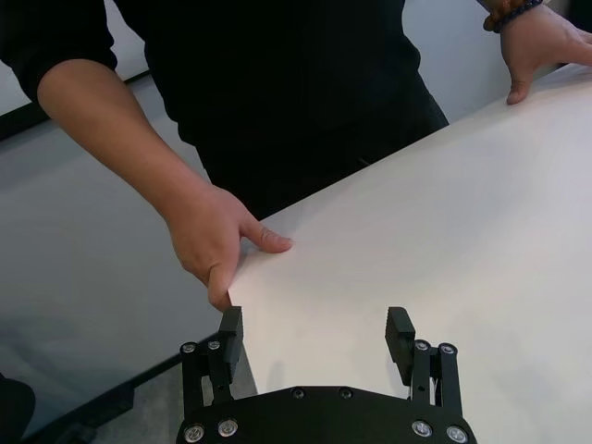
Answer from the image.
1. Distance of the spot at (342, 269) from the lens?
approx. 31.6 cm
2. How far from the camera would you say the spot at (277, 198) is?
approx. 53.8 cm
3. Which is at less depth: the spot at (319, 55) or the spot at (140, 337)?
the spot at (319, 55)
